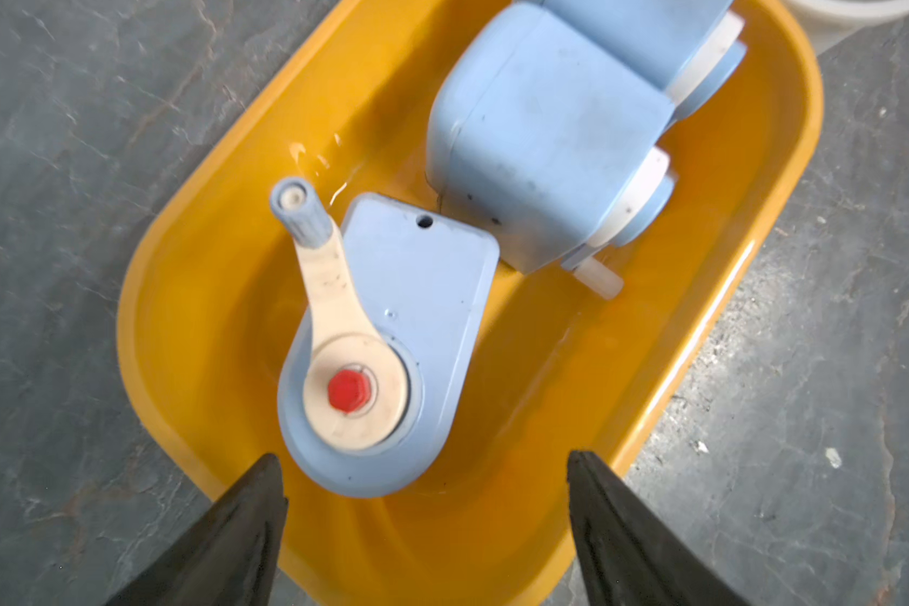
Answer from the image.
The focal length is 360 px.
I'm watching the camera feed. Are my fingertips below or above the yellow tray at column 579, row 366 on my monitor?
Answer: below
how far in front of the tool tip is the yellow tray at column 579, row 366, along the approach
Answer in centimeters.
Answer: 5.7
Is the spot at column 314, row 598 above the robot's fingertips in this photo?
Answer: no
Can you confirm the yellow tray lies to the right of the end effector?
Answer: yes
